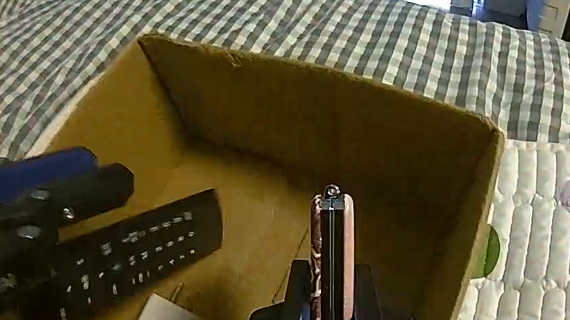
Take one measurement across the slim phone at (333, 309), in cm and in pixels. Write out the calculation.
Real size ≈ 1.0 cm
Endpoints: (311, 309), (353, 309)
Size in pixels = 353 - 311 = 42 px
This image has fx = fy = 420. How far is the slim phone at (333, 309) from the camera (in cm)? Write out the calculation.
Depth = focal length × real size / size in pixels = 420 × 1.0 / 42 = 10.0 cm
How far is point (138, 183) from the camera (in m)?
0.273
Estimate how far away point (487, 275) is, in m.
0.251
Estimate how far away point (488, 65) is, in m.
0.352
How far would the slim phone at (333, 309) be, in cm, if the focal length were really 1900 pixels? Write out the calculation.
Depth = focal length × real size / size in pixels = 1900 × 1.0 / 42 = 45.2 cm
